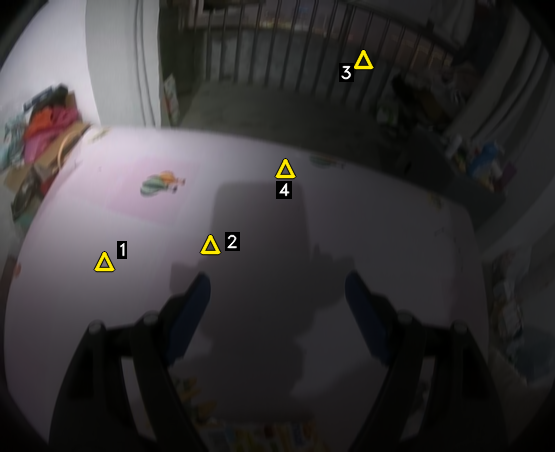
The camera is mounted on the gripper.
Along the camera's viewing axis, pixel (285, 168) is 257 mm out.
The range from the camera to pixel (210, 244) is 184 mm.
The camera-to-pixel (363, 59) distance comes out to 1342 mm.
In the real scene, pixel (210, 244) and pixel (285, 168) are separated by 132 mm, point to point.
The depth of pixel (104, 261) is 150 mm.
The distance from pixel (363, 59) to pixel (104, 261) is 2063 mm.
